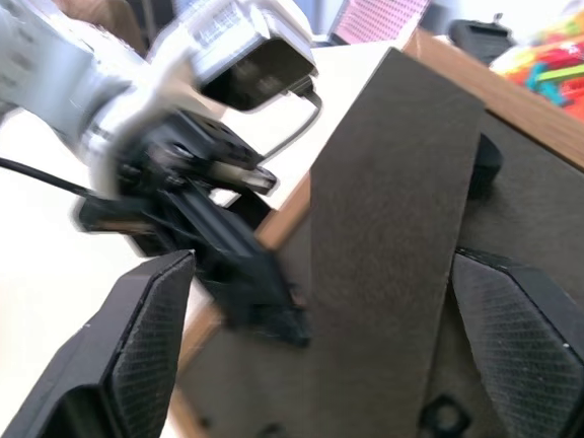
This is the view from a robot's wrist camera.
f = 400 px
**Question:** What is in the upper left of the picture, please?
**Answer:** It is part of a robot arm, in white and grey with a black gripper.

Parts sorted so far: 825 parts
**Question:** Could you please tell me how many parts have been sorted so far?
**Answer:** So far, 825 parts have been sorted.

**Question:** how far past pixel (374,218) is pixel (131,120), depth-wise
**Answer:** about 43 mm

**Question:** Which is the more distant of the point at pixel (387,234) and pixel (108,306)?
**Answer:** the point at pixel (387,234)

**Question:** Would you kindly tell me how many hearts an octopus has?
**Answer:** Three hearts.

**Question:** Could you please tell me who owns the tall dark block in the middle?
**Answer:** The photo can't show that.

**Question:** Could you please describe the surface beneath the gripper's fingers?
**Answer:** It is a dark, flat surface with a light brown, wood-like edge.

